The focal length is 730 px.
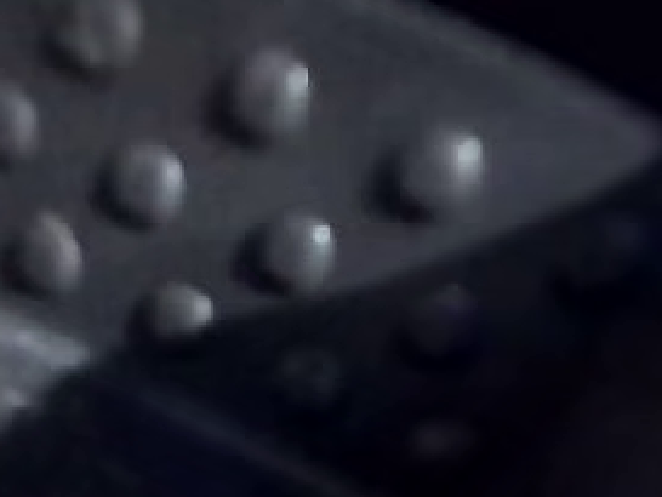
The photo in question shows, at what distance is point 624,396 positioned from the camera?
0.277 ft

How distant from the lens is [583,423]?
86 mm

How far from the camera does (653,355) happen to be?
87mm

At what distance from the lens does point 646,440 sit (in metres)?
0.082
